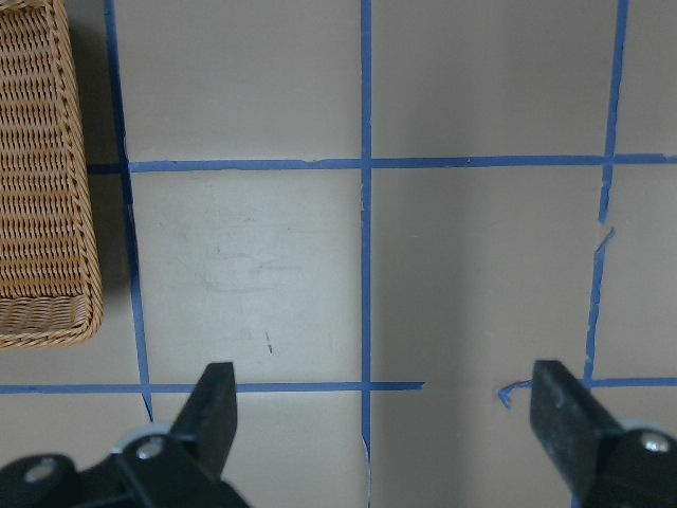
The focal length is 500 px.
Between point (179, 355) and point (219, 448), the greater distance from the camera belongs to point (179, 355).
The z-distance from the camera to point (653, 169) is 488 mm.
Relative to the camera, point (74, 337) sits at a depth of 454 mm.
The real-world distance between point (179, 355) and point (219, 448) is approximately 434 mm.
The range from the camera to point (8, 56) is 457 mm.
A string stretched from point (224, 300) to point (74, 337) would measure 141 mm.
